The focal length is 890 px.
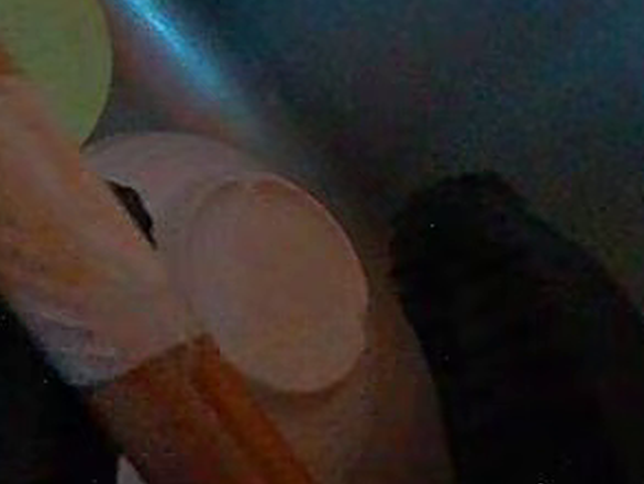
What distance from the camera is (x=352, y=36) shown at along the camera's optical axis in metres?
0.301

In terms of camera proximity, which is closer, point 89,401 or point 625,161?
point 89,401

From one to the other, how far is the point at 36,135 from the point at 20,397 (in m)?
0.020

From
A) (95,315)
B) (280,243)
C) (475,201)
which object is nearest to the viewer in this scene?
(95,315)

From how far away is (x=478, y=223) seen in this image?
9.2 centimetres

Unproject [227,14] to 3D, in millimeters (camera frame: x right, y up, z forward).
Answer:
(-35, 82, 312)

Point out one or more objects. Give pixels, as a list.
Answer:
- small white bowl [264,302]

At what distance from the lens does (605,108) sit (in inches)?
10.98

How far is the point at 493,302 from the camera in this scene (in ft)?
0.277

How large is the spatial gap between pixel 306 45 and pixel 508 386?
0.798ft

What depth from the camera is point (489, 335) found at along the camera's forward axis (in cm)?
8.4

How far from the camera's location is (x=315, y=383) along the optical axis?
0.794 ft

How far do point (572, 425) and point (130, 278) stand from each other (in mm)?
35

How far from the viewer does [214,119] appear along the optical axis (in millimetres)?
321

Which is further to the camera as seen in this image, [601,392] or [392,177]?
[392,177]

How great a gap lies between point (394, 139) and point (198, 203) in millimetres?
95

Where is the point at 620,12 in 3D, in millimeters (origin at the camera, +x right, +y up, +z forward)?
(88, 69, 268)

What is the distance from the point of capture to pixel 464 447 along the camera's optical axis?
0.087 metres
